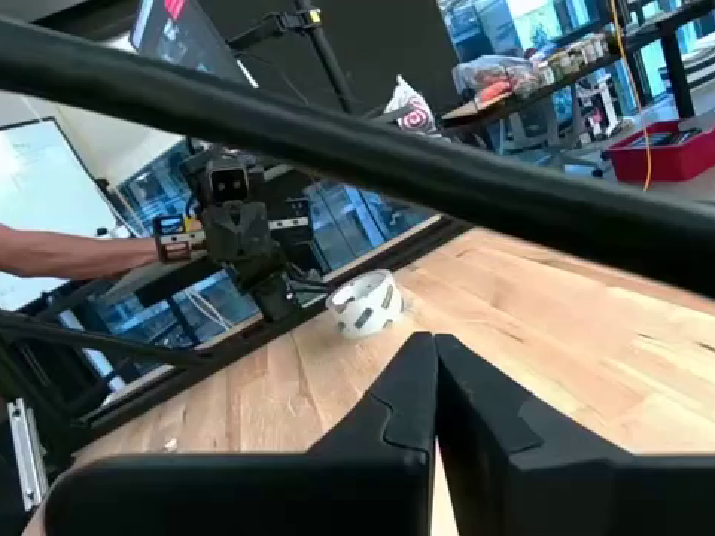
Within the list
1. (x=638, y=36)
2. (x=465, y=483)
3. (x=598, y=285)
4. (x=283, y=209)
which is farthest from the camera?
(x=638, y=36)

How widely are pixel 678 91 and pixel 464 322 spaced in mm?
3181

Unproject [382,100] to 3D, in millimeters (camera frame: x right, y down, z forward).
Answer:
(184, -1229, 3521)

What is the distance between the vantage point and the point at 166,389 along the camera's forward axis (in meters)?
0.75

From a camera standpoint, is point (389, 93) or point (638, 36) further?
point (389, 93)

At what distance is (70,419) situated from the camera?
28.89 inches

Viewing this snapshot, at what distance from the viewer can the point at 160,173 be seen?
339.7 cm

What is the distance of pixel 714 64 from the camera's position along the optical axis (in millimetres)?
3928

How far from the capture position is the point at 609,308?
1.363 feet

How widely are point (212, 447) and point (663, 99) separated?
13.874 ft

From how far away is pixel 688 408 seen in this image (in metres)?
0.29

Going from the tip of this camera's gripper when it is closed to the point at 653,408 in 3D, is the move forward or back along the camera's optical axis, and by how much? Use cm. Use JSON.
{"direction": "forward", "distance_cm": 19.3}

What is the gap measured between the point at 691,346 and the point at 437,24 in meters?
3.70

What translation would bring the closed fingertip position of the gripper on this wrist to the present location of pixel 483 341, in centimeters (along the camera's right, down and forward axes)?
(10.7, 5.4, 35.9)

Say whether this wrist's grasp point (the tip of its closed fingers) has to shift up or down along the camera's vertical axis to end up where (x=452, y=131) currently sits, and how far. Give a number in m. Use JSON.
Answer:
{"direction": "up", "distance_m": 0.750}

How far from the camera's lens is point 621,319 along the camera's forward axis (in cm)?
39.5

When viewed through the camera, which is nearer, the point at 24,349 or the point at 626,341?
the point at 626,341

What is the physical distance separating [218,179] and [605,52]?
91.47 inches

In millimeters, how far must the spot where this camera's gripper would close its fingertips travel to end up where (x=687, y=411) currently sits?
270

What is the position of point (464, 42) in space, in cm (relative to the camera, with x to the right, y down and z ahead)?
(82.2, -173.8, 364.7)

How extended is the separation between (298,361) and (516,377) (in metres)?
0.32

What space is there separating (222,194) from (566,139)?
320.8 centimetres

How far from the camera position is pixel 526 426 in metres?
0.06

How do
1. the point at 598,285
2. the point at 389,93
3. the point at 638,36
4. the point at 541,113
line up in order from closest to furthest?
1. the point at 598,285
2. the point at 638,36
3. the point at 541,113
4. the point at 389,93

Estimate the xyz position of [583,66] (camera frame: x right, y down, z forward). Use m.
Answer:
(1.080, -0.967, 2.226)

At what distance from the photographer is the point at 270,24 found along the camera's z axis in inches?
51.15

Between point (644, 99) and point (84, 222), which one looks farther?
point (644, 99)
